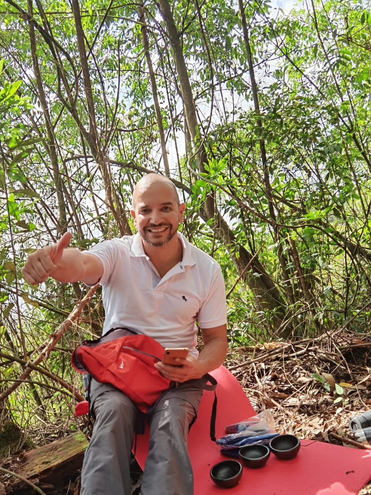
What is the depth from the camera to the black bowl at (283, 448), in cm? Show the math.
Edge pixels: (269, 445), (300, 445)
Actual span across the line of sight ≈ 15.8 cm
Apparent span = 300 − 269 = 31 px
Focal length ≈ 470 px
Distance from the camera = focal length × actual span ÷ apparent span = 470 × 15.8 ÷ 31 = 239.5 cm
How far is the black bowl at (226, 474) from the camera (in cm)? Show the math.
Edge pixels: (209, 474), (242, 474)
Actual span across the line of sight ≈ 16.0 cm
Apparent span = 242 − 209 = 33 px
Distance from the camera = focal length × actual span ÷ apparent span = 470 × 16.0 ÷ 33 = 227.9 cm
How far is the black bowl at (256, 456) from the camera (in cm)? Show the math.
Edge pixels: (238, 455), (269, 455)
Actual span across the line of sight ≈ 15.9 cm
Apparent span = 269 − 238 = 31 px
Distance from the camera = focal length × actual span ÷ apparent span = 470 × 15.9 ÷ 31 = 241.1 cm
